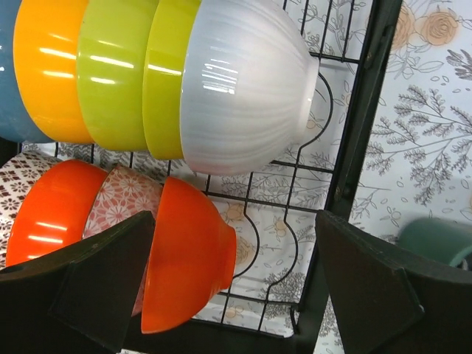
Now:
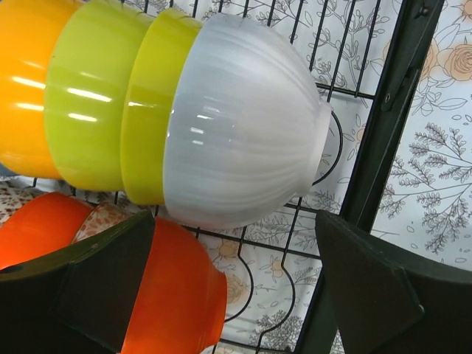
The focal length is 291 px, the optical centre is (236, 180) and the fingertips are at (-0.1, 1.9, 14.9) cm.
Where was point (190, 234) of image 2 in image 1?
[200, 195]
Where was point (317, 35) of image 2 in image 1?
[305, 10]
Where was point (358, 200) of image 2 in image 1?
[346, 159]
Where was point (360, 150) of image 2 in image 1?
[348, 112]
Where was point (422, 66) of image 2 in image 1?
[396, 25]
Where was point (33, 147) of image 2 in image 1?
[67, 111]
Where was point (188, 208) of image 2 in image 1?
[201, 160]
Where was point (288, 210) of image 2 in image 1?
[288, 171]
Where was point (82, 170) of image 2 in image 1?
[110, 131]
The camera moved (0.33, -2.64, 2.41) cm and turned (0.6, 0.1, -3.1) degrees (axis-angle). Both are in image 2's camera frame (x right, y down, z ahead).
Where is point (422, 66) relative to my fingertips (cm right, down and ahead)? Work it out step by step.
In image 1: (396, 25)
Lens distortion: small
With the camera's turn undone = (396, 25) rotated by (-0.6, -0.1, 3.1) degrees = (402, 38)
Parallax in y = 38 − 66 = -28 px
Pixels from centre = 38 − 180 = -142 px
Depth = (focal length × move down − pixels from centre × move ahead) / parallax = (291 × (-2.64) − (-142) × 2.41) / (-28) = (-768.24 − (-342.22)) / (-28) = -426.02 / (-28) = 15.2 cm
Right of the camera ≈ 9.9 cm
Down from the camera ≈ -6.1 cm
Offset = (right, down, depth) − fingertips = (9.9, -6.1, 15.2) − (-0.1, 1.9, 14.9) = (10.0, -8.0, 0.3) cm
Would the fingertips close on that exact spot? no
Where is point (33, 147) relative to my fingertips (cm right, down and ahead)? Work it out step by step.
In image 1: (67, 111)
Lens distortion: small
With the camera's turn undone = (67, 111) rotated by (-0.6, -0.1, 3.1) degrees = (71, 105)
Parallax in y = 105 − 147 = -42 px
Pixels from centre = 105 − 180 = -75 px
Depth = (focal length × move down − pixels from centre × move ahead) / parallax = (291 × (-2.64) − (-75) × 2.41) / (-42) = (-768.24 − (-180.75)) / (-42) = -587.49 / (-42) = 14.0 cm
Right of the camera = (x − centre x) × depth / focal length = (33 − 236) × 14.0 / 291 = -9.8 cm
Down from the camera = (y − centre y) × depth / focal length = (147 − 180) × 14.0 / 291 = -1.6 cm
Offset = (right, down, depth) − fingertips = (-9.8, -1.6, 14.0) − (-0.1, 1.9, 14.9) = (-9.7, -3.5, -0.9) cm
Would the fingertips close on that exact spot? no
